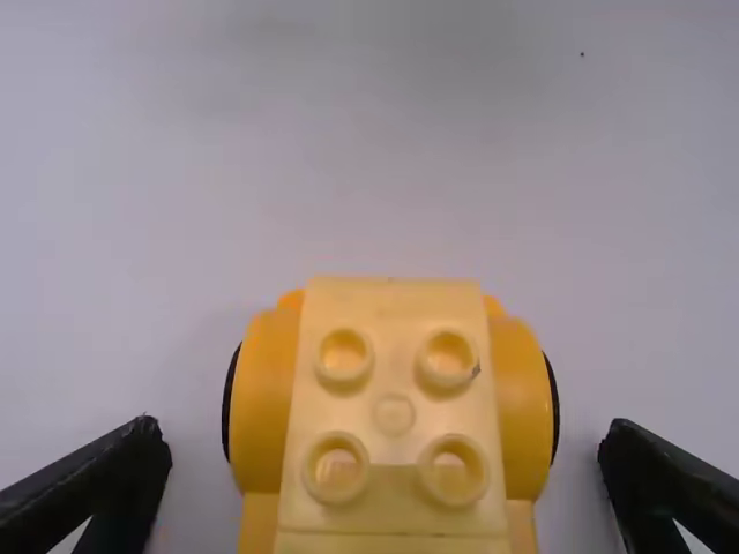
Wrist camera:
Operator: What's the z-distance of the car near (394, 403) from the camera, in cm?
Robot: Maybe 6.8 centimeters.
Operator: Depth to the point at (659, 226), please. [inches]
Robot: It's roughly 5.4 inches from the lens.
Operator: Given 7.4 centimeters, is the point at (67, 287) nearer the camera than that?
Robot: nope
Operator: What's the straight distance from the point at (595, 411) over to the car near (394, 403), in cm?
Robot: Somewhere around 6.6 centimeters.
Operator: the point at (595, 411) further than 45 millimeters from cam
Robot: yep
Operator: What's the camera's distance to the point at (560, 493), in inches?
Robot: The depth is 3.9 inches.
